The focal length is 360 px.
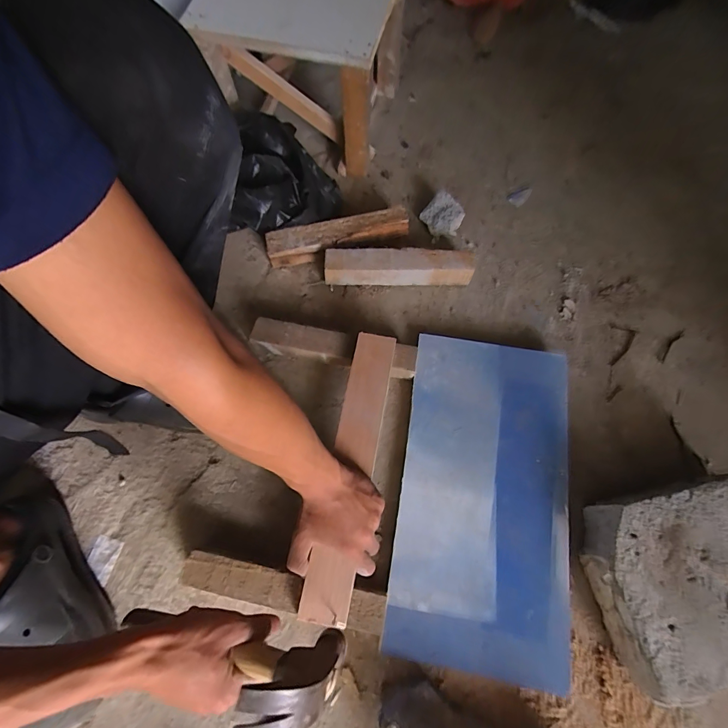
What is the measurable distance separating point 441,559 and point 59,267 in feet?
1.548

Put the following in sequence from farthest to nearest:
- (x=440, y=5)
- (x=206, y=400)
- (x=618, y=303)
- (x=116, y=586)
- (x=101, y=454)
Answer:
(x=440, y=5)
(x=618, y=303)
(x=101, y=454)
(x=116, y=586)
(x=206, y=400)

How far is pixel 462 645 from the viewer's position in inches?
16.84

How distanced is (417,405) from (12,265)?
0.453 m

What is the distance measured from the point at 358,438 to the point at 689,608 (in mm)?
414

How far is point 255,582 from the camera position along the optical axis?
17.20 inches

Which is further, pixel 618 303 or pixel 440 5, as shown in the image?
pixel 440 5

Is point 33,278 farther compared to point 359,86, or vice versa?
point 359,86

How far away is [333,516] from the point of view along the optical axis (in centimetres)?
41.2

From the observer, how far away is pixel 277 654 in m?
0.321

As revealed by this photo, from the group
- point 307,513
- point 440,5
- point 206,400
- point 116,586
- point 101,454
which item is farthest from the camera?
point 440,5

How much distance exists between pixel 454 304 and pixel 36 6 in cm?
54.1

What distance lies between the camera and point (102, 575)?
47.5 centimetres

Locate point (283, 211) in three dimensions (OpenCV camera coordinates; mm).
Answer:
(-130, -245, 582)

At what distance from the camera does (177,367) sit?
0.210 m

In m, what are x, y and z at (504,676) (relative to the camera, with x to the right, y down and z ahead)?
(0.160, 0.357, 0.413)

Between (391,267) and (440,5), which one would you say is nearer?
(391,267)

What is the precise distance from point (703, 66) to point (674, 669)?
46.58 inches

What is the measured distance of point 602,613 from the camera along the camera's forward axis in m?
0.455

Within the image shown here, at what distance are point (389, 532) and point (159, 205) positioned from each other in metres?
0.449

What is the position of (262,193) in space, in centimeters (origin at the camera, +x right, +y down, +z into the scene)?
(-14.5, -24.6, 52.0)

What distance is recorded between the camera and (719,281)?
0.632 meters

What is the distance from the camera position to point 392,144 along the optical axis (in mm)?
740
